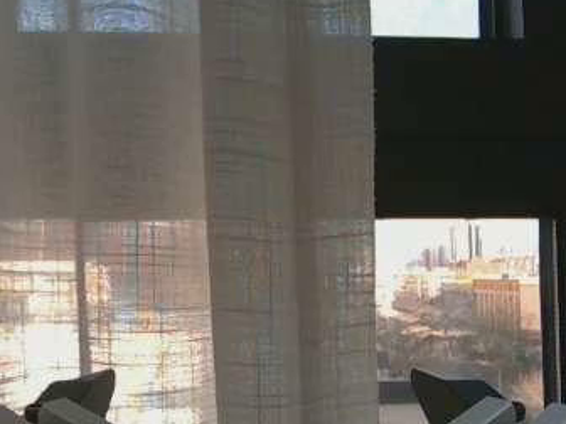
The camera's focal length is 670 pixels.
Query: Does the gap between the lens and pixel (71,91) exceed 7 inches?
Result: yep
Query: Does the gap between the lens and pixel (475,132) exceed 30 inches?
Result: nope
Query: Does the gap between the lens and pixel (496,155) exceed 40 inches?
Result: nope
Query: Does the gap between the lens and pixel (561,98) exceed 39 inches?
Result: nope
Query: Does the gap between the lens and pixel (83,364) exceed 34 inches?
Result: nope
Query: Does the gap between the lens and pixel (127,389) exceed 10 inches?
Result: yep
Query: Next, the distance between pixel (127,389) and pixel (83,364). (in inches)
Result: 1.2 inches
